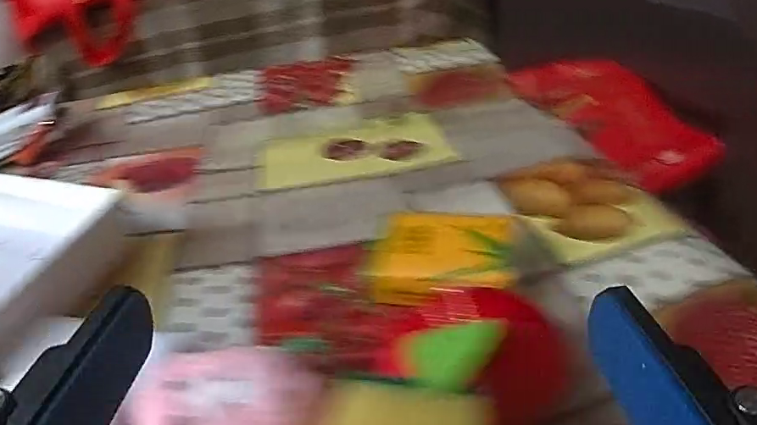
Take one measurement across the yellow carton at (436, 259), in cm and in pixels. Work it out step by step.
Physical size ≈ 7.0 cm
Edge pixels: (370, 259), (512, 259)
Apparent size = 512 - 370 = 142 px
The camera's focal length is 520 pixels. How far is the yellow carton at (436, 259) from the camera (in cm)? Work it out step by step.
Distance from the camera = focal length · physical size / apparent size = 520 · 7.0 / 142 = 25.6 cm
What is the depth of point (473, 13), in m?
0.775
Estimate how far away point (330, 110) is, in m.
0.541
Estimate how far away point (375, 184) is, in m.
0.387
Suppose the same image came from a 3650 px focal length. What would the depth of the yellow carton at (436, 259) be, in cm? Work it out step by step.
Distance from the camera = focal length · physical size / apparent size = 3650 · 7.0 / 142 = 179.9 cm
